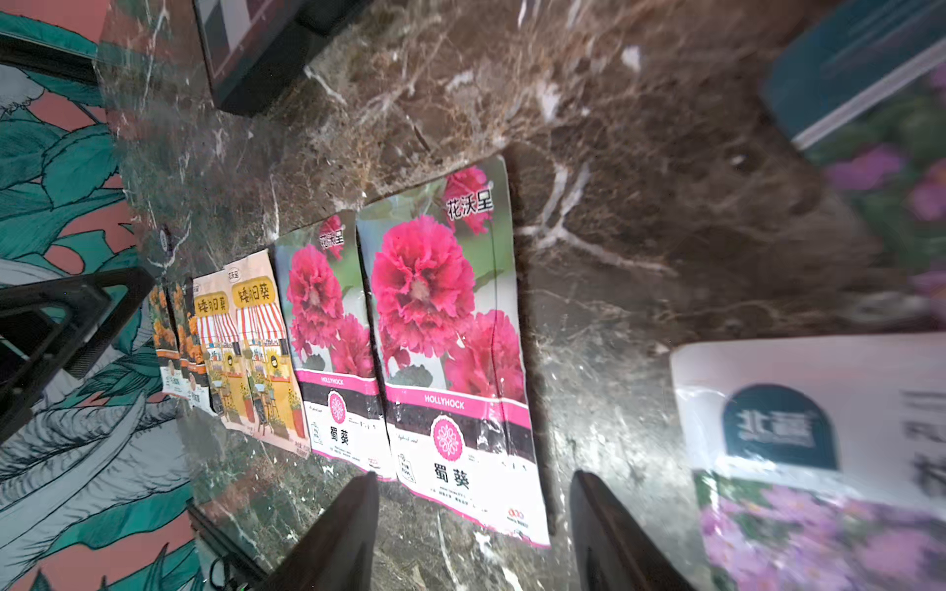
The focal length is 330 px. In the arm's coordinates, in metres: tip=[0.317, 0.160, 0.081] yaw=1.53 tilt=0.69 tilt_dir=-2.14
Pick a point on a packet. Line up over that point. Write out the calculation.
Packet: at (435, 235)
Spot straight below the gripper: (557, 406)
Offset right in the image ≈ -0.066 m
Offset up in the image ≈ 0.072 m
Image right, in the arm's axes = (cos(yaw), sin(yaw)) = (cos(1.53), sin(1.53)) = (0.041, 0.999)
Image up, in the arm's axes = (-sin(yaw), cos(yaw)) = (-0.999, 0.041)
Move = offset right * image right + offset up * image up = -0.066 * (0.041, 0.999) + 0.072 * (-0.999, 0.041) = (-0.075, -0.063) m
New position = tip + move = (0.317, 0.160) + (-0.075, -0.063) = (0.242, 0.097) m
Length of the move = sqrt((-0.075)^2 + (-0.063)^2) = 0.098 m
Lined up to begin with (within 0.02 m)? 0.098 >= 0.02, so no
